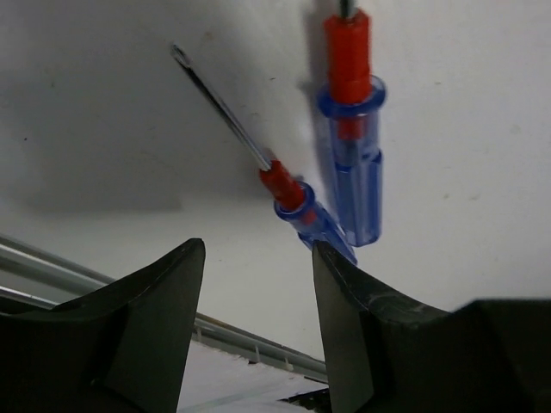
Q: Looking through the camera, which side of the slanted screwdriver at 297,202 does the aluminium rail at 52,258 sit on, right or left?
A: left
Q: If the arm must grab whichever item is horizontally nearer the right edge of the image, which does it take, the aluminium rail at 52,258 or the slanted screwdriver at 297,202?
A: the slanted screwdriver
